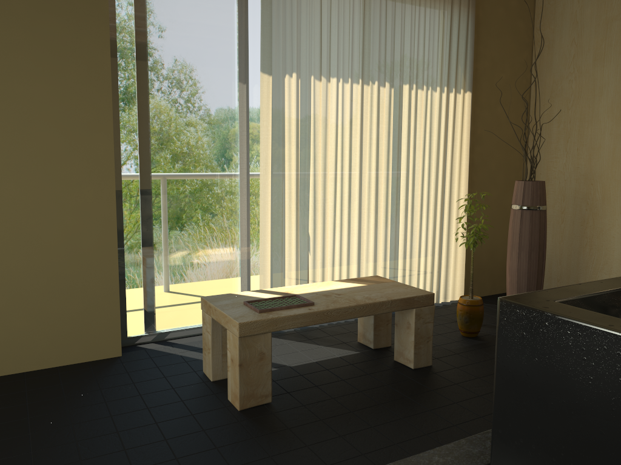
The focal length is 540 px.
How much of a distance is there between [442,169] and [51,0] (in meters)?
2.73

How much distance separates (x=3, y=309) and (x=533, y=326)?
253cm

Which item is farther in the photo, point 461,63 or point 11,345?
point 461,63

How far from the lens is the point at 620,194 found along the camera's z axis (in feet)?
12.5

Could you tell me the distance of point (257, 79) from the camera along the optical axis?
3459 mm

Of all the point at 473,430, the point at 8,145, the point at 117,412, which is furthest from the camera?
the point at 8,145

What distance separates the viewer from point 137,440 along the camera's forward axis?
2112mm

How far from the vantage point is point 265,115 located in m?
3.25

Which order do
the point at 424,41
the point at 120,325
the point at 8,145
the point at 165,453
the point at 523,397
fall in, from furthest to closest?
the point at 424,41 → the point at 120,325 → the point at 8,145 → the point at 165,453 → the point at 523,397

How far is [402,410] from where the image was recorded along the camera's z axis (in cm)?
237

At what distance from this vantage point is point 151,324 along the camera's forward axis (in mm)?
3260

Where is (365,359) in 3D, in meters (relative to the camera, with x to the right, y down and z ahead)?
(0.30, 0.75, 2.98)

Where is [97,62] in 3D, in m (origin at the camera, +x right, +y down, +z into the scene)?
(-1.11, -0.85, 2.80)

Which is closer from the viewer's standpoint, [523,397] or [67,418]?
[523,397]

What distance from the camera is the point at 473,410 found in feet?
7.80

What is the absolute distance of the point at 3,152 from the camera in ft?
8.67

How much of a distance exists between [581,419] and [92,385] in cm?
223

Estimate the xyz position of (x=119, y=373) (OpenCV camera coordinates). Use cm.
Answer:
(-99, 77, 278)

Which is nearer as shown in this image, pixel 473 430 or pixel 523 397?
pixel 523 397

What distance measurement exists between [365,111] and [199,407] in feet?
7.09

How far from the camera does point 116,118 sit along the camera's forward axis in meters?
3.03

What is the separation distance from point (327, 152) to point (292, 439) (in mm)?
1904

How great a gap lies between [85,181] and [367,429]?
1.88 meters
